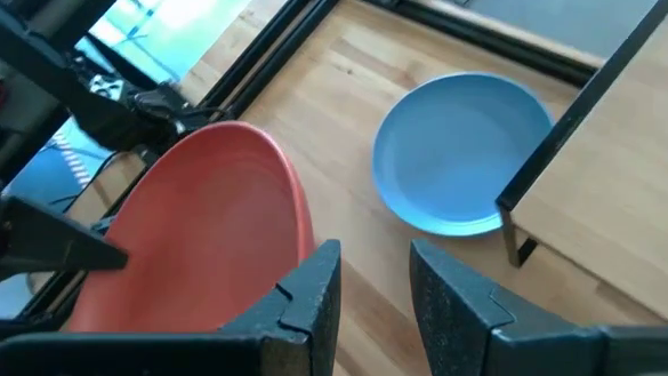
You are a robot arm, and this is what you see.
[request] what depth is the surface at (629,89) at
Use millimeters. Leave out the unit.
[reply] 251
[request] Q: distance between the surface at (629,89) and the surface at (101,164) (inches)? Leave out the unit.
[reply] 31.0
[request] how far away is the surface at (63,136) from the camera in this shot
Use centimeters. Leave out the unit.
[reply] 78.4
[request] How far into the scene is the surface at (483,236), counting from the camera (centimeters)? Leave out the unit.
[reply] 39.4
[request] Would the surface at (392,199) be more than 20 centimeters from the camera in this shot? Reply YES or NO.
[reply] YES
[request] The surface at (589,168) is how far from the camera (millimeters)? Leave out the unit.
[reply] 243
